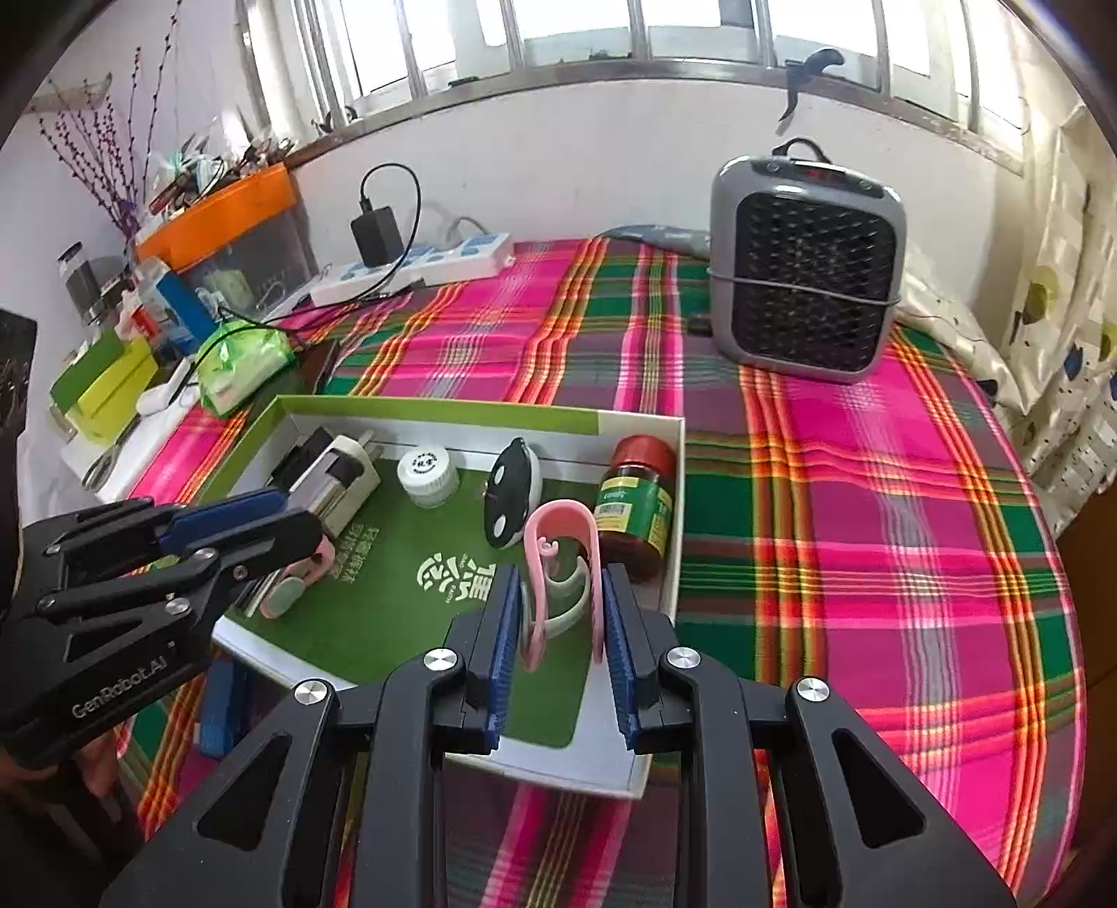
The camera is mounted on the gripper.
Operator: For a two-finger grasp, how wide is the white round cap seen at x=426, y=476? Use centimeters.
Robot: Approx. 2.7 centimeters
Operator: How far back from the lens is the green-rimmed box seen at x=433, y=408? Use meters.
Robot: Approx. 0.206 meters
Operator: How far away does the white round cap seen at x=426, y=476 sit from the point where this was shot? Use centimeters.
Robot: Approx. 19.1 centimeters
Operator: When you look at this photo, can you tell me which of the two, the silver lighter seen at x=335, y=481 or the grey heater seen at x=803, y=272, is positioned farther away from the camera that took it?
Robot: The grey heater
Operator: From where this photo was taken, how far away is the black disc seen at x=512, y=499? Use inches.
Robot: Approx. 6.7 inches
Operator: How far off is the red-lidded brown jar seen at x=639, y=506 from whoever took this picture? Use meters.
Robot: Approx. 0.154 meters
